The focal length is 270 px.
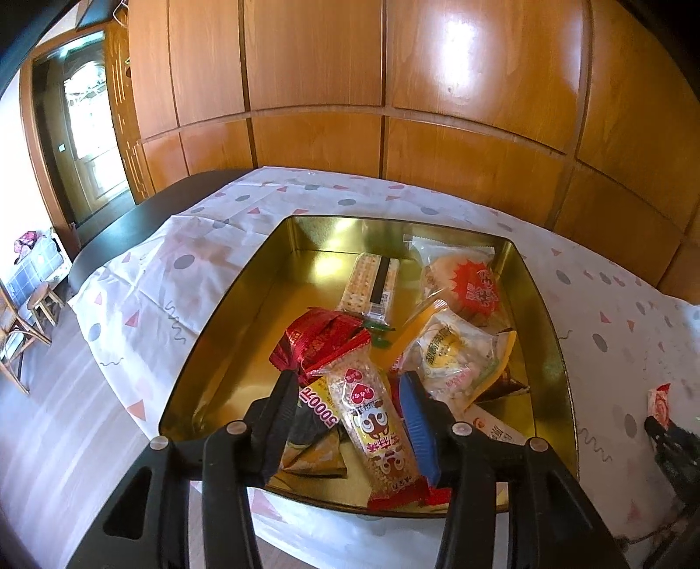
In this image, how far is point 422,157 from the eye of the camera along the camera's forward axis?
1.580 feet

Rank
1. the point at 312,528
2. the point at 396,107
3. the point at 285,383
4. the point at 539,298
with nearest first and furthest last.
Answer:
the point at 285,383, the point at 312,528, the point at 539,298, the point at 396,107

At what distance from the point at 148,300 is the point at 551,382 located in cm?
42.7

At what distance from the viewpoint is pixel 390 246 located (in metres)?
0.31

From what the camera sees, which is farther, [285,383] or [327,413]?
[327,413]

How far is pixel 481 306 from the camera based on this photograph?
0.21m

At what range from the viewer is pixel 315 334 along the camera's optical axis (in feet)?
0.64

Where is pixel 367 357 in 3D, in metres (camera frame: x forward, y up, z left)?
(0.156, -0.031, -0.012)

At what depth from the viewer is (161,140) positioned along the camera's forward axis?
2.443 ft

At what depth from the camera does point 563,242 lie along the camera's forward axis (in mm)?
385

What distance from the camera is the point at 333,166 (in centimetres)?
58.5

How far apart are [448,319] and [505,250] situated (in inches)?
6.10

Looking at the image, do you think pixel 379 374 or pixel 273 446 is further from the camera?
pixel 379 374

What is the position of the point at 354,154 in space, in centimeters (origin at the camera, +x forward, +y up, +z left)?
(54.3, 34.1, -1.6)

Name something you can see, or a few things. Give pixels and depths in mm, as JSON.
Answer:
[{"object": "gold tin", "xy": [245, 307], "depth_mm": 245}, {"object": "rice-puff bar", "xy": [372, 419], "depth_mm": 144}]

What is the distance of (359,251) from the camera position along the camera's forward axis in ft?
1.08

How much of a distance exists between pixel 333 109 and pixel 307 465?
63.2 centimetres

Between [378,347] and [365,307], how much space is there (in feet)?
0.12
